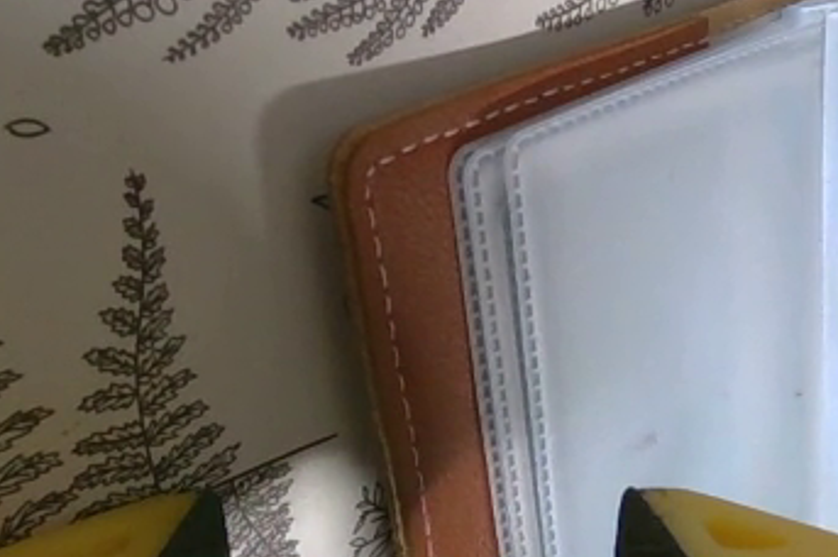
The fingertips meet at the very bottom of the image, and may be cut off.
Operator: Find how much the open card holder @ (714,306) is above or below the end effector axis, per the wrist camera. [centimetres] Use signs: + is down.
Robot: -0.3
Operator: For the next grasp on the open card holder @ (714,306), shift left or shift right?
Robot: right
